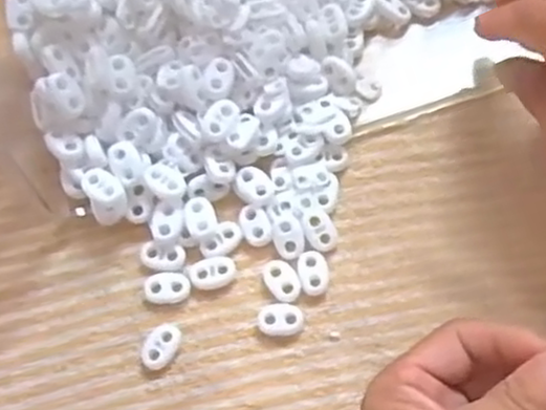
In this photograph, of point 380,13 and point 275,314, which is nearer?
point 275,314

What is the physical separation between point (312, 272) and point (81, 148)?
0.129m

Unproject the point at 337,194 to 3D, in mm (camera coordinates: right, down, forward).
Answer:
(34, -5, 380)

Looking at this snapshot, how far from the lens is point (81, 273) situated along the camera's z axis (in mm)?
380

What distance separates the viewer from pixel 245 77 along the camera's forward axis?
38.0cm

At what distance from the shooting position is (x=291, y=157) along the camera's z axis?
0.380 metres

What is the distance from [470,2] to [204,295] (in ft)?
0.712

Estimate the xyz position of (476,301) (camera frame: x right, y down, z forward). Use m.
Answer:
(0.102, 0.048, 0.363)

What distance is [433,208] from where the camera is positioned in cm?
37.9

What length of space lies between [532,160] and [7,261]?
27.3cm

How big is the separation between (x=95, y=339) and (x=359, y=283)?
0.438 feet

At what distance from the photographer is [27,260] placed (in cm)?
38.2

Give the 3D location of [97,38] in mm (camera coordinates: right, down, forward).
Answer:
(-87, -83, 382)

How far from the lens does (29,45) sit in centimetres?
37.5

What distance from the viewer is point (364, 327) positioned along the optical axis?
36.1 cm

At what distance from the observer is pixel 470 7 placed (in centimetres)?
41.8

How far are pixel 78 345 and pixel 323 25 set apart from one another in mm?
206

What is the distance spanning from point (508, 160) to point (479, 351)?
130 mm

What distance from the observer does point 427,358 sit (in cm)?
29.5
